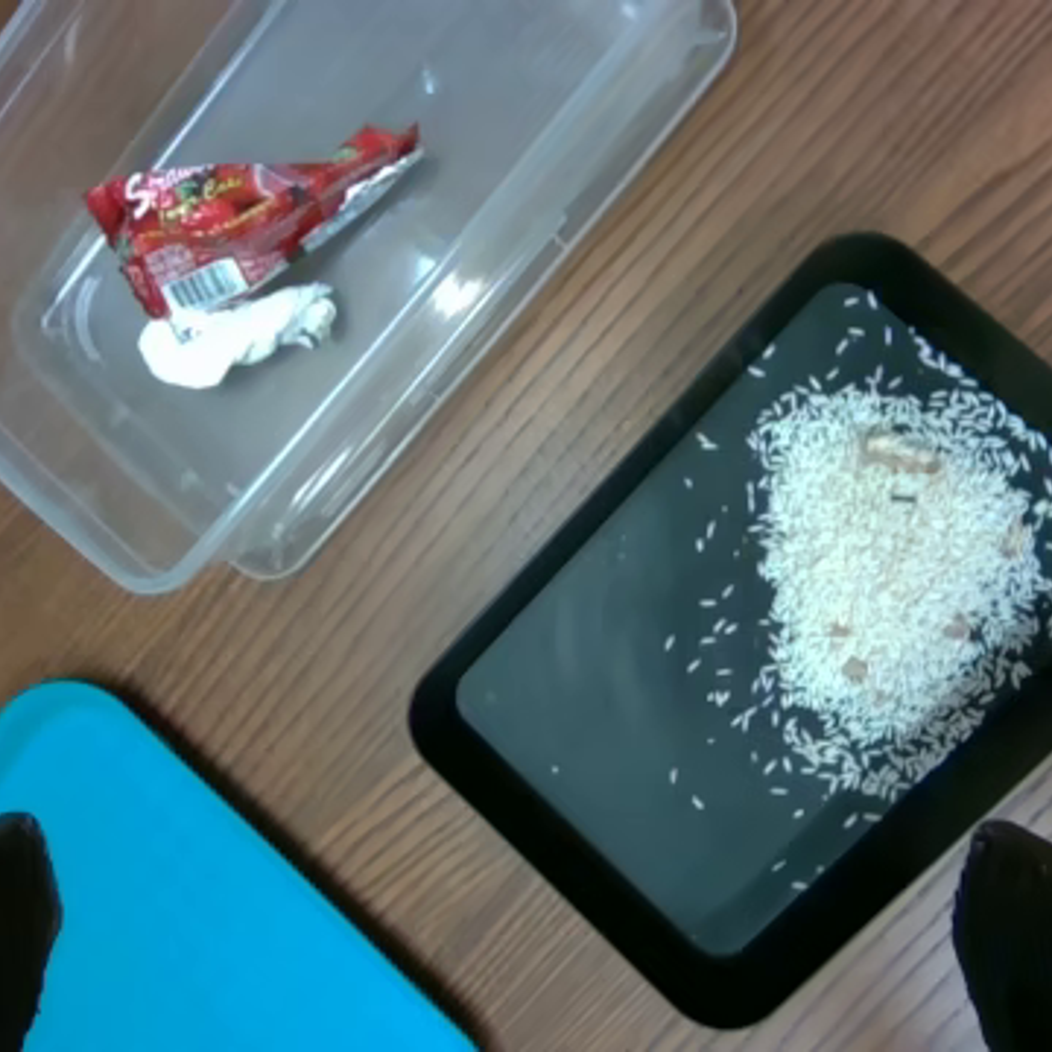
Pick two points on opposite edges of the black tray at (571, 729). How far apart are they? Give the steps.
Real size ≈ 20.1 cm
Edges: (635, 452), (993, 805)
Apparent size = √((993 - 635)² + (805 - 452)²) = 503 px
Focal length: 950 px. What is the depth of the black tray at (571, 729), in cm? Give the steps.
Depth = focal length · real size / apparent size = 950 · 20.1 / 503 = 38.0 cm
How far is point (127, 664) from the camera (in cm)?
45.9
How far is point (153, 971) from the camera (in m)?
0.457
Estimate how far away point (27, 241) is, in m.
0.419
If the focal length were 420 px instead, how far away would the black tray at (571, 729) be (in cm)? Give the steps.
Depth = focal length · real size / apparent size = 420 · 20.1 / 503 = 16.8 cm
